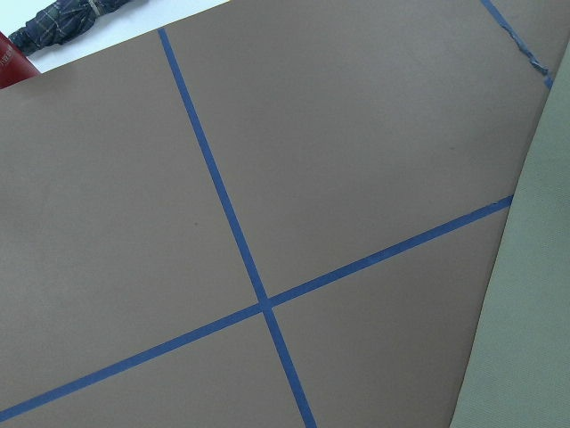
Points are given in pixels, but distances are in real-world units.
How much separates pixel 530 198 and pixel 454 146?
0.10 meters

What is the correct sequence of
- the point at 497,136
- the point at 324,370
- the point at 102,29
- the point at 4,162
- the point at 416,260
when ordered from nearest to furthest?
the point at 324,370 < the point at 416,260 < the point at 497,136 < the point at 4,162 < the point at 102,29

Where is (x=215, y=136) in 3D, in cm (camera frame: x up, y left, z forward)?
(9.5, 8.3, 49.7)

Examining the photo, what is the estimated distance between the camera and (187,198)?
1.555 ft

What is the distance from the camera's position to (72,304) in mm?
444

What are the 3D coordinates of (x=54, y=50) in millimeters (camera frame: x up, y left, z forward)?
(281, 390, 698)

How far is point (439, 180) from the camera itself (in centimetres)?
45.6

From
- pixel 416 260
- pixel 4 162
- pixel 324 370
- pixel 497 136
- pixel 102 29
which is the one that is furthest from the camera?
pixel 102 29

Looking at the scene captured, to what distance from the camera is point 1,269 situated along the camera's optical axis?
46.4 centimetres

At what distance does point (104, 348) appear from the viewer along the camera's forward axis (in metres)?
0.43

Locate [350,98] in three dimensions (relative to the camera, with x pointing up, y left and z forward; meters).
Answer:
(0.142, -0.078, 0.500)

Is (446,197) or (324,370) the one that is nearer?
(324,370)

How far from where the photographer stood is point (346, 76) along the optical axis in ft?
1.68

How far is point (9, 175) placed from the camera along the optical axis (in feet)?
1.65

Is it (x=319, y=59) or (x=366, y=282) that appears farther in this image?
(x=319, y=59)

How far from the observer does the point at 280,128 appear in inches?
19.45

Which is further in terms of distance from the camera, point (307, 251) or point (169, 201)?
point (169, 201)

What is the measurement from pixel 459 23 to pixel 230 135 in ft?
1.06

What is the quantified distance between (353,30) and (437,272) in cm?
32.3

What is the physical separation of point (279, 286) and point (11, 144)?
1.260ft

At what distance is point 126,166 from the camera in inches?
19.45

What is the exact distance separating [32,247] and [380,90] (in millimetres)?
445

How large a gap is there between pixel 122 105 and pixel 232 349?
331 millimetres
